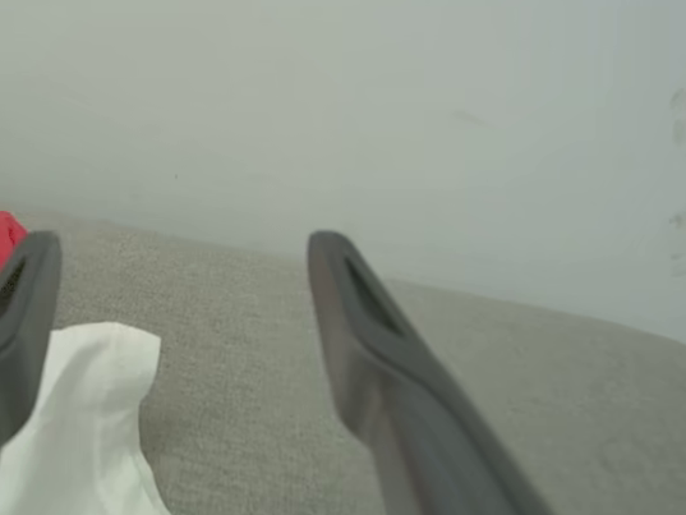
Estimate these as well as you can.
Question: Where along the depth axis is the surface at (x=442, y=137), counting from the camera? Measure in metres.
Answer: Depth: 0.563 metres.

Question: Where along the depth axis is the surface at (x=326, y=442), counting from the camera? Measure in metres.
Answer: Depth: 0.280 metres.

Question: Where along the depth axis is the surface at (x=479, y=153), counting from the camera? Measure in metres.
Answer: Depth: 0.572 metres.

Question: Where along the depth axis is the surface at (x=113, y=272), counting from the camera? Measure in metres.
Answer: Depth: 0.346 metres.

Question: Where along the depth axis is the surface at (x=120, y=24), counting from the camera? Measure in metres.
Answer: Depth: 0.496 metres.

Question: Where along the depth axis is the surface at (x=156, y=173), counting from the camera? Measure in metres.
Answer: Depth: 0.566 metres.

